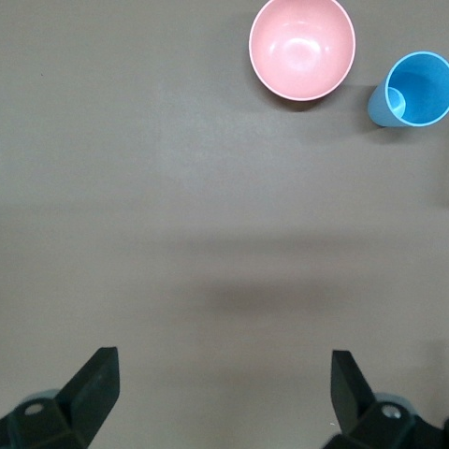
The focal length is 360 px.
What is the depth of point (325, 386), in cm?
57.6
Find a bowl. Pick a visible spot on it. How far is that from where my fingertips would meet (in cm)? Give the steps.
Where the fingertips would meet: pixel (228, 357), depth: about 16.4 cm
Bowl: pixel (302, 39), depth: about 49.1 cm
Forward = object depth - fingertip depth = 49.1 - 16.4 = 32.7 cm
Right of the fingertips: about 8.0 cm
Down from the fingertips: about -31.4 cm
Distance = sqrt(forward^2 + right^2 + down^2) = sqrt(32.7^2 + 8.0^2 + (-31.4)^2) = 46.0 cm
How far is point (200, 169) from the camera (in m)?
0.529
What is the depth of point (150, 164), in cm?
52.7
